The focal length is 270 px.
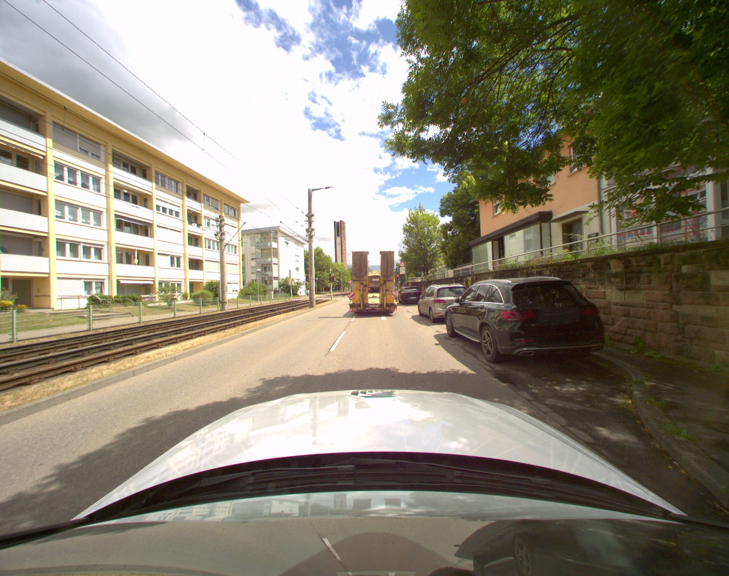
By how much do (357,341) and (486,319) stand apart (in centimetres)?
362

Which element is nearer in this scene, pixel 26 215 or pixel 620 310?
pixel 620 310

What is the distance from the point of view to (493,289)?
5.59 meters

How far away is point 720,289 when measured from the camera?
385 cm

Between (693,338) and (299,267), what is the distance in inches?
2434

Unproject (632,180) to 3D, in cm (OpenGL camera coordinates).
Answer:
(205, 81, -212)

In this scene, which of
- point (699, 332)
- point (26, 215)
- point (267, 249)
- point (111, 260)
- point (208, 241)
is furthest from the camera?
point (267, 249)

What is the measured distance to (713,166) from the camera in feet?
6.77

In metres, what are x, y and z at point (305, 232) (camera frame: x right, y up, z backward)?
(-5.12, 4.26, -21.95)

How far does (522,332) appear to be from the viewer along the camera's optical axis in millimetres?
4573

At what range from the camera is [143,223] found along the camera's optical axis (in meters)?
24.8

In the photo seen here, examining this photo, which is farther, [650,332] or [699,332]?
[650,332]

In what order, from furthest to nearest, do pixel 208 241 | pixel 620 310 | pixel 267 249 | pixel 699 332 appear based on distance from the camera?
1. pixel 267 249
2. pixel 208 241
3. pixel 620 310
4. pixel 699 332

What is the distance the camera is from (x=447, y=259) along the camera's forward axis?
2762 cm

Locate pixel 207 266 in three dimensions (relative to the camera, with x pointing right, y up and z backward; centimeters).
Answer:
(-1957, 242, -3290)

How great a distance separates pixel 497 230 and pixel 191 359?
56.5 feet

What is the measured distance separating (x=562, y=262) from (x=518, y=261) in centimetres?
250

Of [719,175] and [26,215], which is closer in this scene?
[719,175]

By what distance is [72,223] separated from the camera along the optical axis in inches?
770

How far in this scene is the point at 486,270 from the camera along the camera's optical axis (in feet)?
39.8

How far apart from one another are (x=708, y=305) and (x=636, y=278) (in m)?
1.18

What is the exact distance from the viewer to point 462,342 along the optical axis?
732 centimetres

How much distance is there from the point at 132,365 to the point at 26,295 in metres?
21.1
